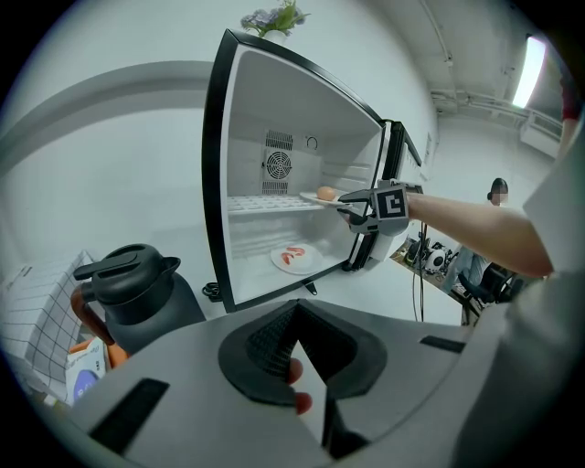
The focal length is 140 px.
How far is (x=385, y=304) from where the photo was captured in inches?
13.49

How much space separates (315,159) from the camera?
1.522 ft

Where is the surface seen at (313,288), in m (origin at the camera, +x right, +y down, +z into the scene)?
(0.052, 0.153, 0.358)

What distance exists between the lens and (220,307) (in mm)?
290

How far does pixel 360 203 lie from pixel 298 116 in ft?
0.995

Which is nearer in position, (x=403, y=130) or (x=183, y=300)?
(x=183, y=300)

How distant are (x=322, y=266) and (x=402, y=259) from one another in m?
2.272

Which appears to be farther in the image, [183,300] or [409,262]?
[409,262]

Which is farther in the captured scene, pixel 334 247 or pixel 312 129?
pixel 334 247

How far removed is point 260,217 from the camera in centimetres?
44.2

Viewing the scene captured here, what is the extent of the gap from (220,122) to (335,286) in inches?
18.10

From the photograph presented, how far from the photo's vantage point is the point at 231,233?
1.332ft

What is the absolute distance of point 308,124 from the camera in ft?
1.164

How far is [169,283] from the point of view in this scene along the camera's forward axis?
12.7 centimetres

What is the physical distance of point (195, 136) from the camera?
1.582ft

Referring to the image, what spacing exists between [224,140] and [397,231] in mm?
283

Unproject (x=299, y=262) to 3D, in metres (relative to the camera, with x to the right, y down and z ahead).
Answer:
(0.015, 0.087, 0.384)

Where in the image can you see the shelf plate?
(311,196)
